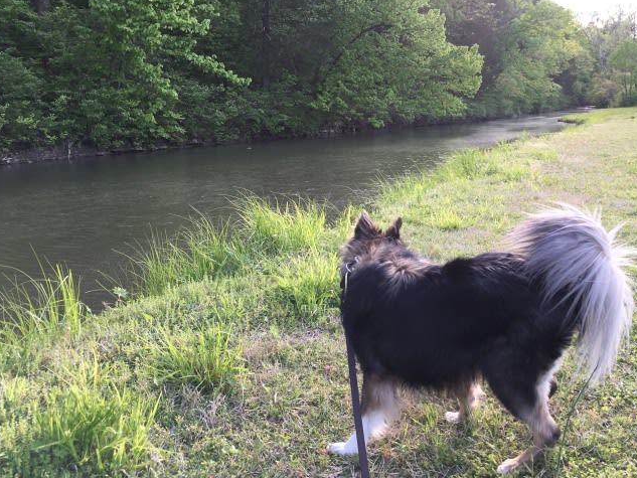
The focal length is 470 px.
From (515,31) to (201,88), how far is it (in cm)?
3175

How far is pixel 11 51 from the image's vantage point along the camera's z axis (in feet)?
58.9

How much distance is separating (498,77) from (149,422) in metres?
44.5

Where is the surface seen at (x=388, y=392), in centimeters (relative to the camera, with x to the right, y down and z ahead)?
(35, 77, 234)

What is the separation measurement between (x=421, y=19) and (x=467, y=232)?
2412cm

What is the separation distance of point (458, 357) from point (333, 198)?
341 inches

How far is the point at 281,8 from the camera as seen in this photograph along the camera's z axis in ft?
82.5

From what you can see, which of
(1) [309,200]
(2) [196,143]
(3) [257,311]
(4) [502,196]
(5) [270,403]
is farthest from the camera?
(2) [196,143]

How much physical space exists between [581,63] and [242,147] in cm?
5114

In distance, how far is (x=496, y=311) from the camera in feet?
6.60

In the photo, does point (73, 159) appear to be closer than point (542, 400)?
No

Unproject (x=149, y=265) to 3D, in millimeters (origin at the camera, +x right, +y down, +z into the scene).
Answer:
(-1896, 296, 5314)

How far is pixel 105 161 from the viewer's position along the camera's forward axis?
17.3 m

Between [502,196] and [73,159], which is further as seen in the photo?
[73,159]

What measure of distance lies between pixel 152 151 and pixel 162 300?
1741 cm

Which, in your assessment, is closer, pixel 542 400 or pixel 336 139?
pixel 542 400

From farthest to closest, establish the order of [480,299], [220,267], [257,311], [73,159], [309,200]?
1. [73,159]
2. [309,200]
3. [220,267]
4. [257,311]
5. [480,299]

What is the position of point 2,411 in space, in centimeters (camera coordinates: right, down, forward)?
(-170, 93, 255)

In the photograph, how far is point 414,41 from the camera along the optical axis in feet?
90.4

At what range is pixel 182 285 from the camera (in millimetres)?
4687

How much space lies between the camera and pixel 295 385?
2.89m

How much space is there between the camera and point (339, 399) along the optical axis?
2.79m

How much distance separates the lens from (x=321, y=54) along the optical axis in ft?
83.8
